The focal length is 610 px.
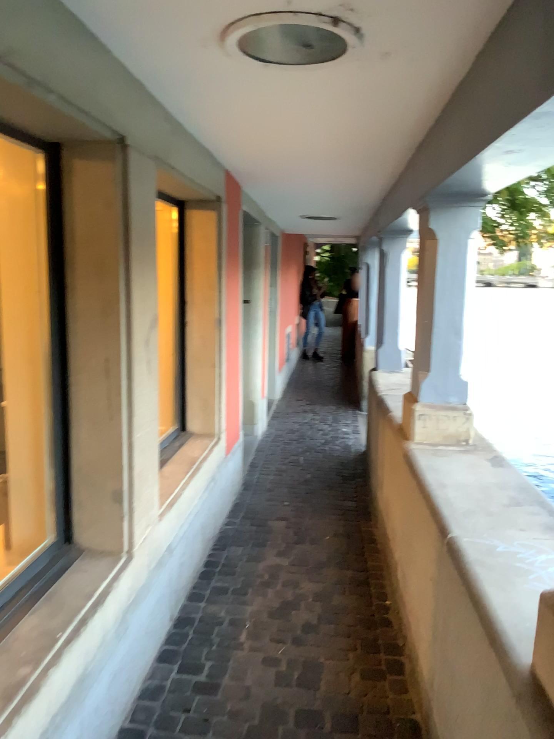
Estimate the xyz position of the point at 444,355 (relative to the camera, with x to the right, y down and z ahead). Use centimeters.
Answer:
(79, -3, 286)

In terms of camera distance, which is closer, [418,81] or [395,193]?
[418,81]

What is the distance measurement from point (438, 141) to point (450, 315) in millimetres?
832

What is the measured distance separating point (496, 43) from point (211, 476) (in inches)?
95.4

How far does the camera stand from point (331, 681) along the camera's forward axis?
222cm

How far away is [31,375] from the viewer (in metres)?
2.12

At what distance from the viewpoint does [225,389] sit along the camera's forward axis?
3852mm

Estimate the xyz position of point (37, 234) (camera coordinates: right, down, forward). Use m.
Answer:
(-0.80, -0.43, 2.05)

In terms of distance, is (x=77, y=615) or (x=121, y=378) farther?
(x=121, y=378)

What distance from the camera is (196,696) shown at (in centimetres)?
211

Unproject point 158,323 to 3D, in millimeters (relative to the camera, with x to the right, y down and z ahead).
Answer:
(-624, -203, 3268)

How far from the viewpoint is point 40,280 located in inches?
81.5

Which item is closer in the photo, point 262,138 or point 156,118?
point 156,118

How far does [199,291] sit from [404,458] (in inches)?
61.0

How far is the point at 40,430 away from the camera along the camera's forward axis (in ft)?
7.02

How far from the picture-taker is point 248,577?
116 inches

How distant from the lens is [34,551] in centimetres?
201

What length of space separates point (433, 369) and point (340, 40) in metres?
1.61

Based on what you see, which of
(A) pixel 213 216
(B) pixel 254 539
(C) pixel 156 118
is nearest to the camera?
(C) pixel 156 118

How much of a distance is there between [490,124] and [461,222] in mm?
1031

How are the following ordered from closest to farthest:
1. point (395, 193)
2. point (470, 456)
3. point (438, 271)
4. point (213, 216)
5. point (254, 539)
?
point (470, 456), point (438, 271), point (254, 539), point (213, 216), point (395, 193)

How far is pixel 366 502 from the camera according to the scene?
405cm

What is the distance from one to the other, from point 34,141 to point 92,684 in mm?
1610
